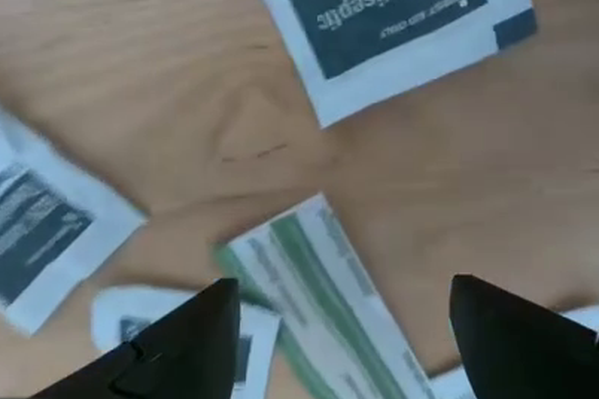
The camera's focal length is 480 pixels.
[INFO] lateral and vertical fingertip move to the green-white strip @ column 330, row 314: Left: 1 mm and down: 17 mm.
[INFO] gripper advance to level with the green-white strip @ column 330, row 314: 18 mm.
